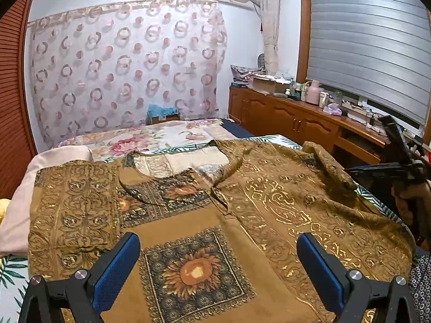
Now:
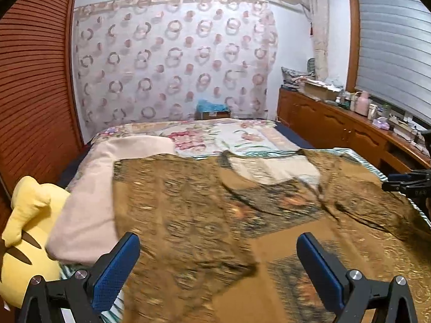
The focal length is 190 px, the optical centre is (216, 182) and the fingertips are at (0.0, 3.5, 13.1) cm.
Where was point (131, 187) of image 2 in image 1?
[45, 190]
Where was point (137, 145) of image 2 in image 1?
[59, 155]
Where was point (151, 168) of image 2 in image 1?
[62, 174]
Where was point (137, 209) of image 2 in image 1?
[45, 207]
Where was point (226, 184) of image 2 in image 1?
[122, 181]
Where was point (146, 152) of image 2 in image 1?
[64, 160]
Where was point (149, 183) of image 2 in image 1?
[58, 186]
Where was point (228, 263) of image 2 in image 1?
[100, 248]
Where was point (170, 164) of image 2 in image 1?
[77, 168]
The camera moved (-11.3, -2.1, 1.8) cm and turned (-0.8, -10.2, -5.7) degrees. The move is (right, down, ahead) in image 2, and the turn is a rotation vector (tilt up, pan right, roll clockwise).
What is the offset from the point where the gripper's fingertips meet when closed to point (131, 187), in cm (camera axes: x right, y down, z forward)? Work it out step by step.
Match in image 1: (45, 190)
Lens distortion: too large to triangulate
Depth ≈ 22.8 cm
Right of the camera ≈ -10.9 cm
Down from the camera ≈ 0.6 cm
Offset = (right, down, depth) − fingertips = (-10.9, 0.6, 22.8) − (0.0, 3.5, 13.1) = (-10.9, -2.9, 9.7) cm
Would the fingertips close on that exact spot? no
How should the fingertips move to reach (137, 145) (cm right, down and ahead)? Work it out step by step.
Match in image 1: (59, 155)
Lens distortion: too large to triangulate
Depth ≈ 31.2 cm
Right of the camera ≈ -13.9 cm
Down from the camera ≈ -6.6 cm
Offset = (right, down, depth) − fingertips = (-13.9, -6.6, 31.2) − (0.0, 3.5, 13.1) = (-13.9, -10.1, 18.1) cm
Would the fingertips close on that exact spot? no
